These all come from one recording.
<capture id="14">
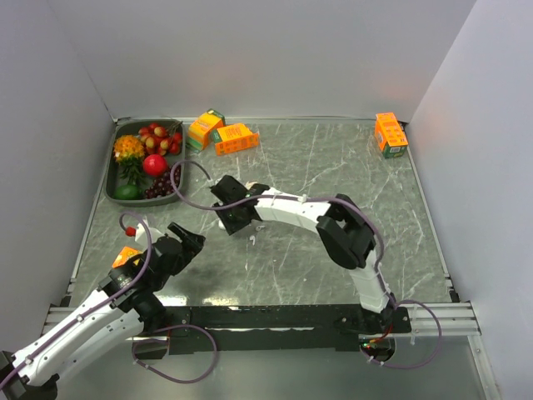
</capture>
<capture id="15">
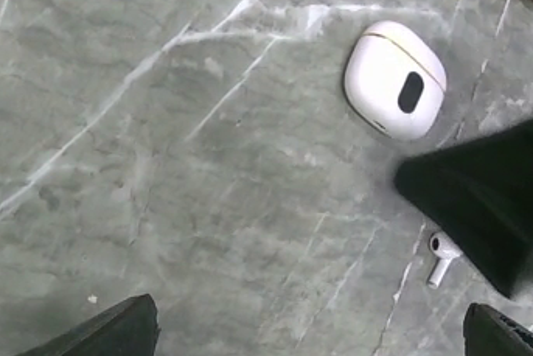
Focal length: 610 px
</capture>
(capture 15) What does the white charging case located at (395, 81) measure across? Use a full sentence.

The true width of the white charging case located at (395, 81) is 2.0in.

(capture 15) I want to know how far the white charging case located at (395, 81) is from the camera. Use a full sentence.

In camera coordinates, the white charging case located at (395, 81) has a depth of 10.6in.

